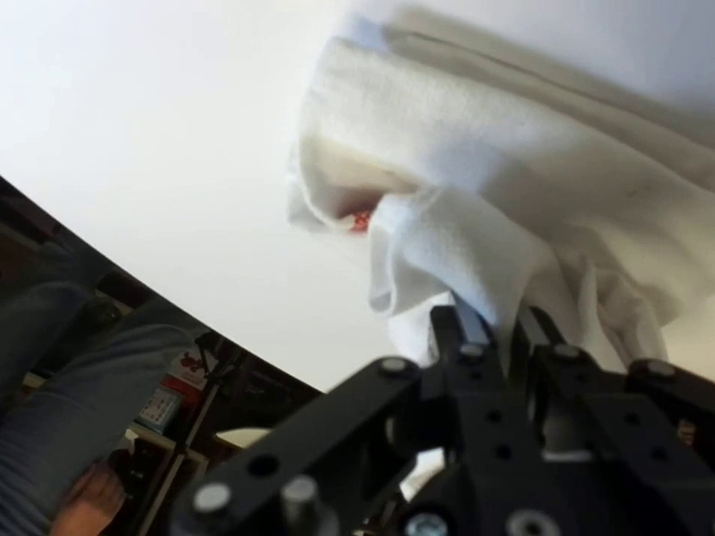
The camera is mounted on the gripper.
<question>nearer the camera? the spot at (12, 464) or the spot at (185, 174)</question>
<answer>The spot at (185, 174) is closest.</answer>
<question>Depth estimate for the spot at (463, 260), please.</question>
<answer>Roughly 0.151 m from the viewpoint.</answer>
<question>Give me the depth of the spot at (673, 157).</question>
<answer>Roughly 0.154 m.</answer>
